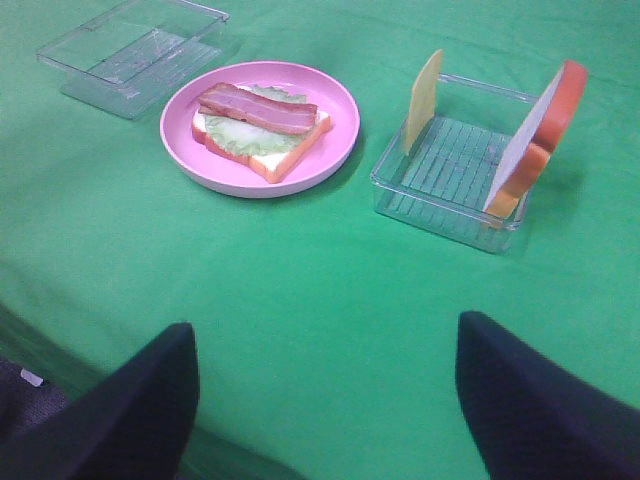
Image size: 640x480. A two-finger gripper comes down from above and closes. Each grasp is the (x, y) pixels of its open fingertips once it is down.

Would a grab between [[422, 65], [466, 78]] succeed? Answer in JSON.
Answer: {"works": false, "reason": "off_balance"}

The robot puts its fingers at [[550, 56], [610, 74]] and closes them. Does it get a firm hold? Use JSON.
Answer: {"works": false, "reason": "misses"}

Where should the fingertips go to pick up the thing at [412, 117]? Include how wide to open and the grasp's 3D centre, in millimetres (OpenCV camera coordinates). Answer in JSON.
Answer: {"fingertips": [[528, 91], [595, 111]], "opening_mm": 55, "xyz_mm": [204, -102, 426]}

